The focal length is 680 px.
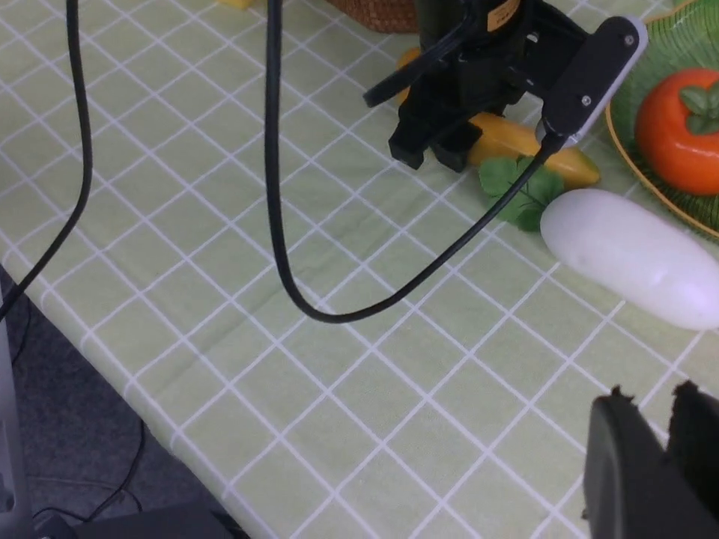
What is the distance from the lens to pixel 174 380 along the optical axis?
17.29 inches

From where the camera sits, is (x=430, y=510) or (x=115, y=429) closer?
(x=430, y=510)

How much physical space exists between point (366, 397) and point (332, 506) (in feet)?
0.223

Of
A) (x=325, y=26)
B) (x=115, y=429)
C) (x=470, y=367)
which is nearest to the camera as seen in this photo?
(x=470, y=367)

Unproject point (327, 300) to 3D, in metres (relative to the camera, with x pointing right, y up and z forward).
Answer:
(-0.021, -0.021, 0.460)

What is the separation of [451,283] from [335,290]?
7.9 centimetres

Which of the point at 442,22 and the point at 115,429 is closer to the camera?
the point at 442,22

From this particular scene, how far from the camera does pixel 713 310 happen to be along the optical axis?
1.315 ft

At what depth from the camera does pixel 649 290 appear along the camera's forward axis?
407 mm

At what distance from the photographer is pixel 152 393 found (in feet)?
1.431

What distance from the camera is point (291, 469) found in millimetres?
403

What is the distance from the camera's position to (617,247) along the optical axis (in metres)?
0.412

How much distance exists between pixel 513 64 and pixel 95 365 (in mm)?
328

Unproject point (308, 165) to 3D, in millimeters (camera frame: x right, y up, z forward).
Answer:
(-38, 79, 520)

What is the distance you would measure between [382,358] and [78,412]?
105.6 centimetres

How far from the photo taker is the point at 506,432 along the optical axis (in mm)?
404

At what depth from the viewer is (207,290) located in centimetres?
47.2

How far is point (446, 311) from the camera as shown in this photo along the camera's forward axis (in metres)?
0.448

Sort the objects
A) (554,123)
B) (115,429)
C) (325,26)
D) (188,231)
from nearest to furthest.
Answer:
(554,123) → (188,231) → (325,26) → (115,429)

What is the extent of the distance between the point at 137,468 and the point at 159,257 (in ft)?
2.898

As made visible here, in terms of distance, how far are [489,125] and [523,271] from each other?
0.348ft

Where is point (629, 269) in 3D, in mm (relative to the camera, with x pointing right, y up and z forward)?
(165, 0, 409)

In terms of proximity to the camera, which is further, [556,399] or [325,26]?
[325,26]
